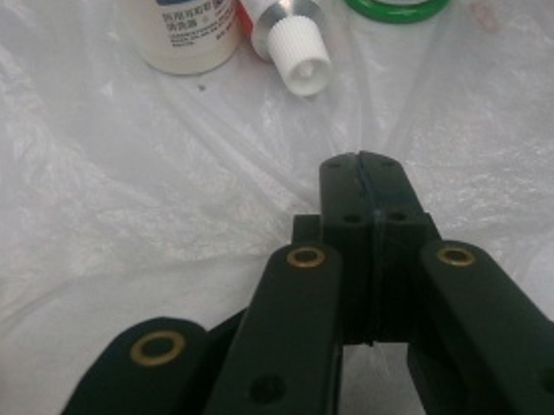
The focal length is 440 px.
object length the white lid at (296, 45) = 2.0cm
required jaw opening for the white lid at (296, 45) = 1.3cm
